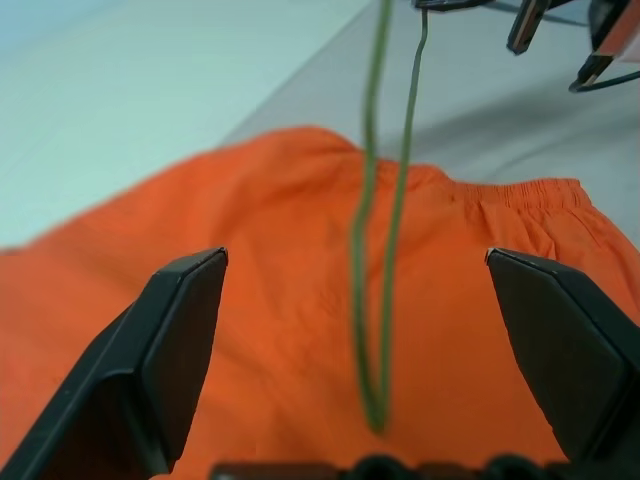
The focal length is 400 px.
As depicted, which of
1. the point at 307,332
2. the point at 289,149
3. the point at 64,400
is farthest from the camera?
the point at 289,149

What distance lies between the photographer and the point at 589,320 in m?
0.067

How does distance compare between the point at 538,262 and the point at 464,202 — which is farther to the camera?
the point at 464,202

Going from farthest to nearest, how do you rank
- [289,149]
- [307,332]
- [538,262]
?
[289,149]
[307,332]
[538,262]

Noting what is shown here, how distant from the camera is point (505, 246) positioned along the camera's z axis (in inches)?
11.36

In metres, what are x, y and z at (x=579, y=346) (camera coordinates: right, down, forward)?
(0.045, 0.019, 0.068)

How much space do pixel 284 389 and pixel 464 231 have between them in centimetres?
17.7

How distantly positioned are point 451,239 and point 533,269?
8.69 inches

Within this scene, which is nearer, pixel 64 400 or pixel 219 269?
pixel 64 400

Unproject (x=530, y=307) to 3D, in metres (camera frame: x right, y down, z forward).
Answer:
(0.045, 0.015, 0.085)

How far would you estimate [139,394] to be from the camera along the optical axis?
0.060m

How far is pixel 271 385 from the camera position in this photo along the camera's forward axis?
240mm

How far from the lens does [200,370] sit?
0.083 m

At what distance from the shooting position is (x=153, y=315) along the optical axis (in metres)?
0.068

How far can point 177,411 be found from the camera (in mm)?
71

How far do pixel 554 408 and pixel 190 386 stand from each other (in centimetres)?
7.1

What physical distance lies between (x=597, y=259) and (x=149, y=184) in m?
0.365

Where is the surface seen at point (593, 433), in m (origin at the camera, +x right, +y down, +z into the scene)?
(0.046, 0.033, 0.065)

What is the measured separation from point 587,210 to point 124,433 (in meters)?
0.332

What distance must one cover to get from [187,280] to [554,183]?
0.321 metres

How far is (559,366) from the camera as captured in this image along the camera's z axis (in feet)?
0.243

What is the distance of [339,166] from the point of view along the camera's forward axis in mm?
353

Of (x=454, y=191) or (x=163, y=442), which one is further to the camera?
(x=454, y=191)
